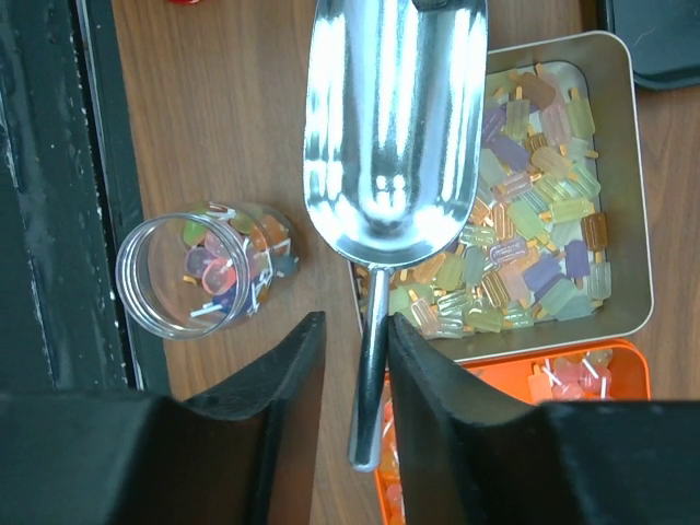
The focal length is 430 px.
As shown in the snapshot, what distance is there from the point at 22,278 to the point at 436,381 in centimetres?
37.9

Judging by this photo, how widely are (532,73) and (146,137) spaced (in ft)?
0.935

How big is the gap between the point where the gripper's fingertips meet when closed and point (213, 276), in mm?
154

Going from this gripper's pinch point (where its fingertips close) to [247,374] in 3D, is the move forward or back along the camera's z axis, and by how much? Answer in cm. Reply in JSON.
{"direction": "back", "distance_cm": 5.8}

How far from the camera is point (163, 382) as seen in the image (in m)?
0.352

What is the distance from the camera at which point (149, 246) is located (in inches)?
8.85

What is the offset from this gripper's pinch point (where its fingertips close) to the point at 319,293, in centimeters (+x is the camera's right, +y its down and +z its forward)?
(-2.8, 0.1, 18.2)

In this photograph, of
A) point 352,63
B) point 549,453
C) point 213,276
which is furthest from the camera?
point 213,276

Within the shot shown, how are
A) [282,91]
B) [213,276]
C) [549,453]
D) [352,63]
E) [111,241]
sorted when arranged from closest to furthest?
[549,453] → [352,63] → [213,276] → [282,91] → [111,241]

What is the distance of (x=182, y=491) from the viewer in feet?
0.129

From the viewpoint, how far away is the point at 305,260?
32.8 cm

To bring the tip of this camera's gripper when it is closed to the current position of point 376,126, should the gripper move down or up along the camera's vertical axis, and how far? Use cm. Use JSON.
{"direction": "up", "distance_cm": 6.3}

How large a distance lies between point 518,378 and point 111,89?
377 millimetres

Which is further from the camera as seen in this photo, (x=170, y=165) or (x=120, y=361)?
(x=120, y=361)

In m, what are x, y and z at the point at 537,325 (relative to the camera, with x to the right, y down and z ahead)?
(0.130, 0.041, 0.312)

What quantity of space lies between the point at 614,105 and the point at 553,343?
154 millimetres

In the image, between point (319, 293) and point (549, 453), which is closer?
point (549, 453)

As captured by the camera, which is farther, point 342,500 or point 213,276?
point 342,500

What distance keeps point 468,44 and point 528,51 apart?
6.79 inches

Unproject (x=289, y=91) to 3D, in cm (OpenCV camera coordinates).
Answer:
(-5.0, -12.9, 31.1)

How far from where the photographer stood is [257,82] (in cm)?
31.2

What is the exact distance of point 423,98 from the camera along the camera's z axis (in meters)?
0.135

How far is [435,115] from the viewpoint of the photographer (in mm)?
136

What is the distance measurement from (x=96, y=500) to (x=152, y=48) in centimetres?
36.1

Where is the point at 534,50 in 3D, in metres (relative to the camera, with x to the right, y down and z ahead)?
(0.112, -0.140, 0.272)

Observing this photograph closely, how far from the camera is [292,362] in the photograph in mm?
98

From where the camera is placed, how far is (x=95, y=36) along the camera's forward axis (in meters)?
0.314
